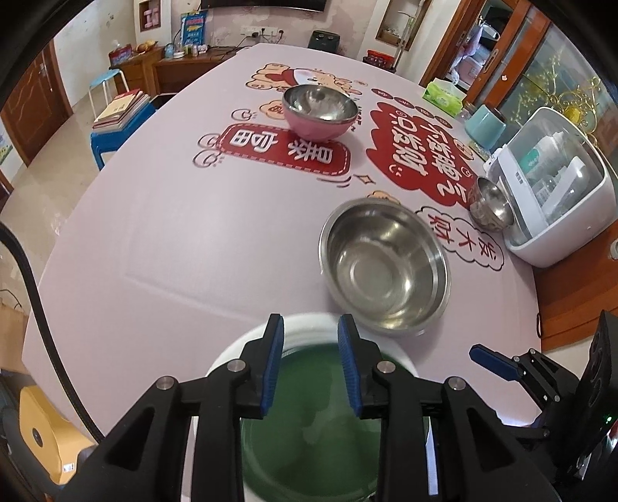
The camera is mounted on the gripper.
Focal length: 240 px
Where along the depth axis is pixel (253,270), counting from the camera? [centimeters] About 25.0 cm
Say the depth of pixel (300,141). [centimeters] About 35.2 cm
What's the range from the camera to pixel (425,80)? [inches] About 42.6 in
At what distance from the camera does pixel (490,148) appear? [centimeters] About 52.7 cm
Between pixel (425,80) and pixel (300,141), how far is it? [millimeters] About 1468 mm
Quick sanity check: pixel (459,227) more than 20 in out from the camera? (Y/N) N
